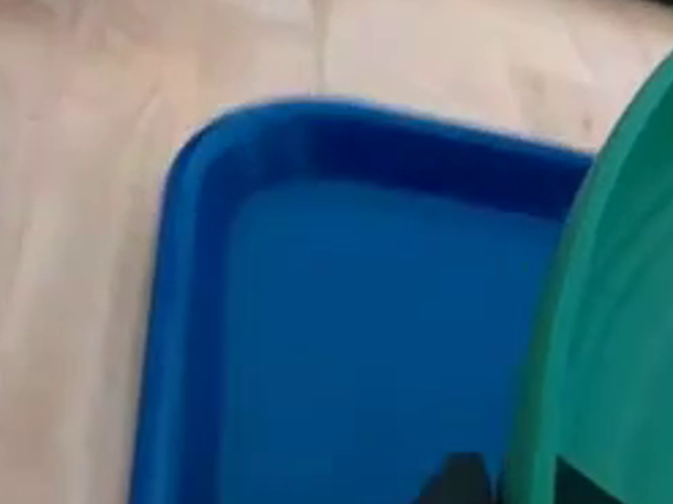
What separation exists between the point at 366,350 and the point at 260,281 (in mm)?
38

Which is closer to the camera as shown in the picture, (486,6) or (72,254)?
(72,254)

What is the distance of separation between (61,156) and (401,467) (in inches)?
5.61

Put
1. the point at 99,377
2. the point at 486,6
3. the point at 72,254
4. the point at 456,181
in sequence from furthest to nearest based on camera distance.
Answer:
the point at 486,6, the point at 456,181, the point at 72,254, the point at 99,377

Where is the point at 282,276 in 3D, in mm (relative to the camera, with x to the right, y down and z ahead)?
(-16, 8, 268)

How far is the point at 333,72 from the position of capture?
0.359 metres

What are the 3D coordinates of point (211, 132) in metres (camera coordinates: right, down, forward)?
(-0.037, -0.035, 0.274)

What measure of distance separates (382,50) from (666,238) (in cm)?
25.8

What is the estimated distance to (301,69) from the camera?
35.3cm

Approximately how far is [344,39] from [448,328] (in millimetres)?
157

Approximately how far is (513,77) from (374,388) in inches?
7.92

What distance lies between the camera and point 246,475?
0.709 feet

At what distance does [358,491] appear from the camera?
222 millimetres

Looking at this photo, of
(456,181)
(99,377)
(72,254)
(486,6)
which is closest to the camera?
(99,377)

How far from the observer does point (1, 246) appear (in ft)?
0.818

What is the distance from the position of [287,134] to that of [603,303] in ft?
0.582

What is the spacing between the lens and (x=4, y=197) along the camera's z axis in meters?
0.263

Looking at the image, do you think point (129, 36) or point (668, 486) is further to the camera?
point (129, 36)

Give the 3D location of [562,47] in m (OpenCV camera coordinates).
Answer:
(0.111, -0.099, 0.433)

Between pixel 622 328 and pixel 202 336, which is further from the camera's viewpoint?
pixel 202 336

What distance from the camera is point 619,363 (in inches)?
5.14

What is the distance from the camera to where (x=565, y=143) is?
0.371 metres

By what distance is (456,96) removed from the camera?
1.222 ft
